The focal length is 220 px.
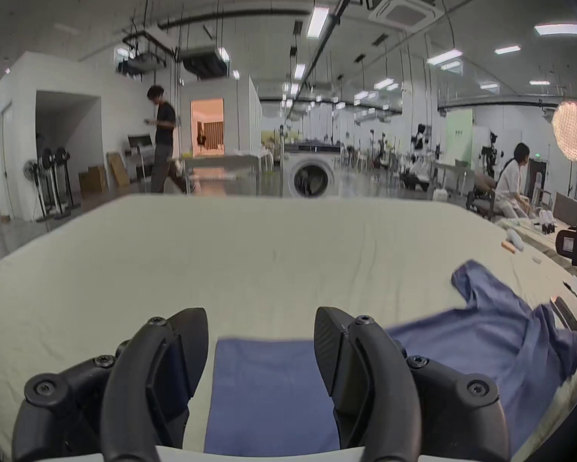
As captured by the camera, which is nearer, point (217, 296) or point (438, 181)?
point (217, 296)

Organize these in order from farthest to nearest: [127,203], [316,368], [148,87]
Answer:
[148,87] → [127,203] → [316,368]

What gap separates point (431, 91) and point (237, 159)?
740.1 centimetres

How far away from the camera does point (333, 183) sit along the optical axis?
212.8 cm

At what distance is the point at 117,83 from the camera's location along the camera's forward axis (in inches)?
132.77

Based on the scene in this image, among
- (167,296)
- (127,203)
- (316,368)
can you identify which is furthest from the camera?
(127,203)

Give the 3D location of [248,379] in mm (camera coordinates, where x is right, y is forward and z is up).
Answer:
(-43, 225, -186)

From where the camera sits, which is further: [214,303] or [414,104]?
[414,104]

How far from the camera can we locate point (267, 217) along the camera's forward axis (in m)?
0.76

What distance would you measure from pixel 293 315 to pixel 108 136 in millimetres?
5908

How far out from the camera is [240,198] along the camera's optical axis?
98.6 cm

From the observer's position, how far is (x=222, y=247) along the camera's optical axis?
1.750ft

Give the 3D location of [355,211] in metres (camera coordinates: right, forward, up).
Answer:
(0.282, 0.872, 0.079)

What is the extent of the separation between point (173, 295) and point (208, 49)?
6156mm

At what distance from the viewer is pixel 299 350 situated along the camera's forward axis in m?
0.27

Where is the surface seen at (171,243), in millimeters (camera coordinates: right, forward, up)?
(-318, 529, -38)

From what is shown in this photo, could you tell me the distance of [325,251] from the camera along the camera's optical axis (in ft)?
1.78

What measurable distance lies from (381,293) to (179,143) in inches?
285.25

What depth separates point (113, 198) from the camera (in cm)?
317.6

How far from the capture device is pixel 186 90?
5.36m

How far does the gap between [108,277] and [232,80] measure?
7174 millimetres

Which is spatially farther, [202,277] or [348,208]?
[348,208]

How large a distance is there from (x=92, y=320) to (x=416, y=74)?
8.41 m
